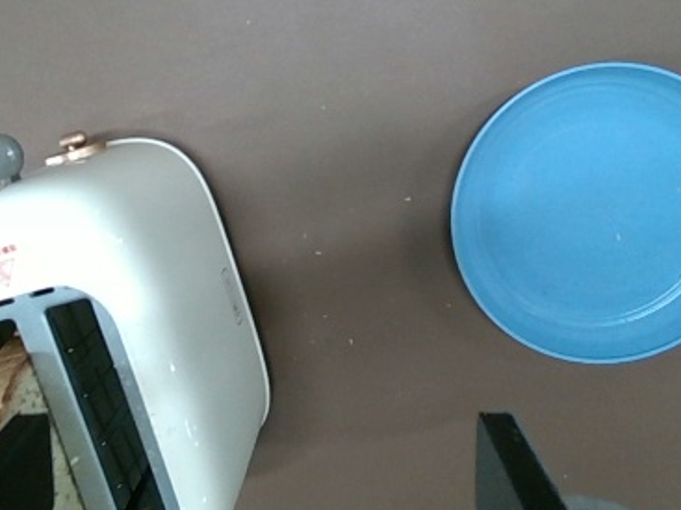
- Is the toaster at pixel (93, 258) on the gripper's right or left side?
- Left
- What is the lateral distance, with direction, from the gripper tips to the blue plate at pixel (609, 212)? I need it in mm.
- Right by 208 mm
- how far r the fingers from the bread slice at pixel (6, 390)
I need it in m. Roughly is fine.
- 0.22 m
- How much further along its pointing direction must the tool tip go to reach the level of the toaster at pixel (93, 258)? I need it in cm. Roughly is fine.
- 18 cm
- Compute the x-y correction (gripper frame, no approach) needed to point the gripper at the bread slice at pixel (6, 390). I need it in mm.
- Left by 131 mm, down by 60 mm
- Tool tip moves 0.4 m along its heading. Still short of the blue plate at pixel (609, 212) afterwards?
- No
